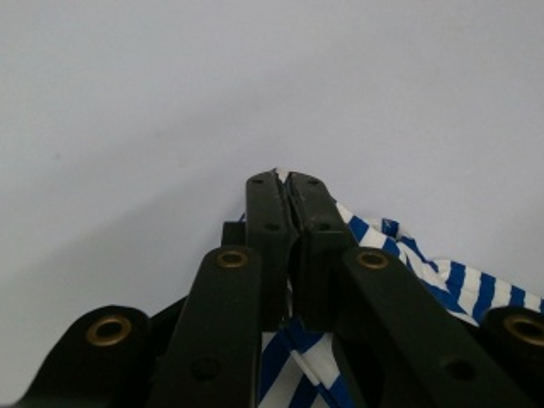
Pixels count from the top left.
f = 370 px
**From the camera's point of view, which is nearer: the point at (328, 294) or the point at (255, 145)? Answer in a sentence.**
The point at (328, 294) is the nearer one.

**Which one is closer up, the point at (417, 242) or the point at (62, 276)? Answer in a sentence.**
The point at (62, 276) is closer.

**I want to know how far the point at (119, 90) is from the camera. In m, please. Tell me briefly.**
Looks like 0.201 metres.

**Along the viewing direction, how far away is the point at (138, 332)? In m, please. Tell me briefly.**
Looks like 0.060 metres.

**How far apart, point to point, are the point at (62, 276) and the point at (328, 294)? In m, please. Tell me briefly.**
About 0.137 metres, straight-line.

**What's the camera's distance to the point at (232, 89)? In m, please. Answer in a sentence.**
The camera is 0.213 metres from the point at (232, 89).

